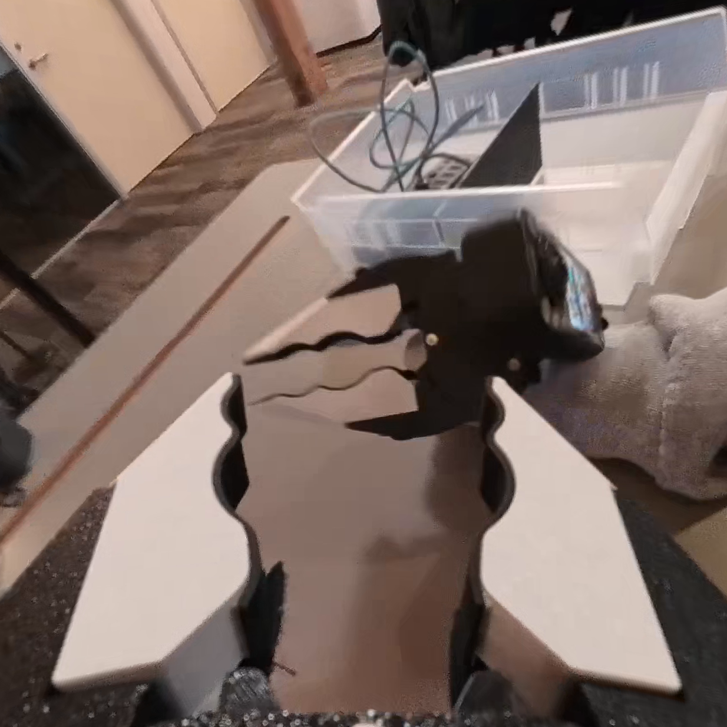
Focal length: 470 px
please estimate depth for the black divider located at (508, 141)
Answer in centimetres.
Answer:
About 44 centimetres
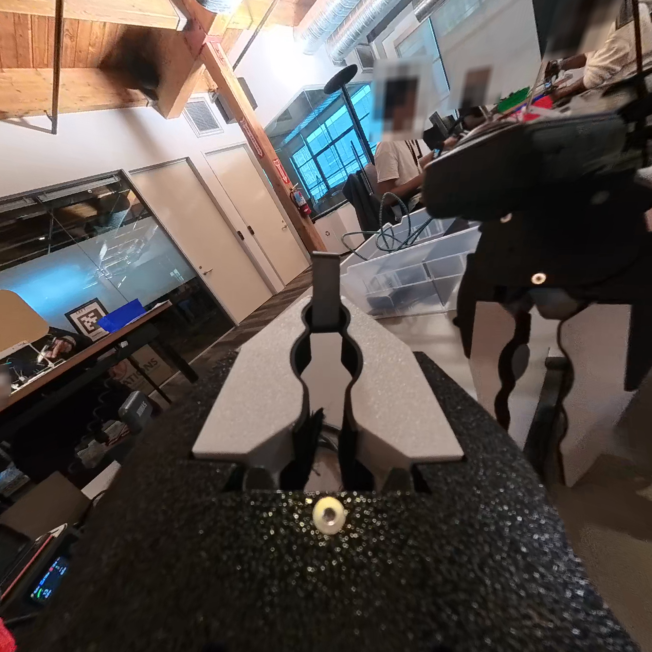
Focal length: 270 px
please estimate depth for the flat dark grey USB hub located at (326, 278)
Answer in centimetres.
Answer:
About 11 centimetres
